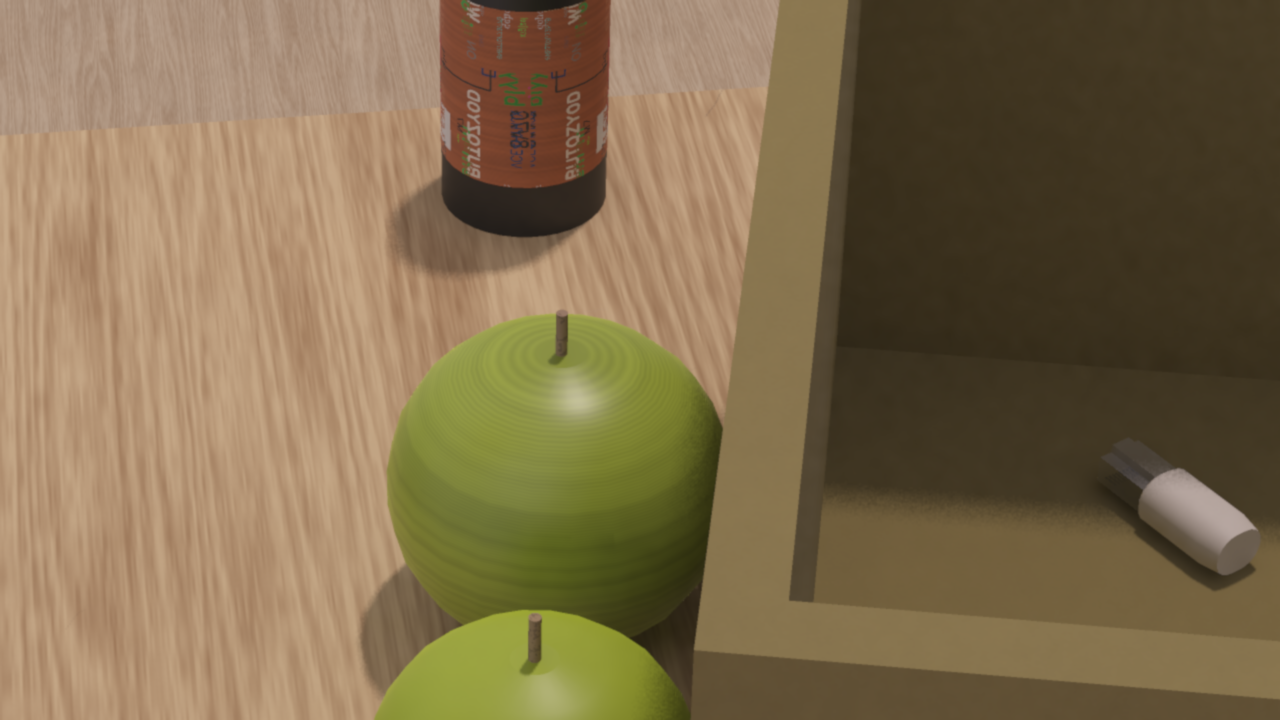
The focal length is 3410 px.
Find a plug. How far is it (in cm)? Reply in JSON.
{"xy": [1180, 507], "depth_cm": 75.6}
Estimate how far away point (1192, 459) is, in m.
0.789
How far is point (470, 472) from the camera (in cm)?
69.4
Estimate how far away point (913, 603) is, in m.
0.744
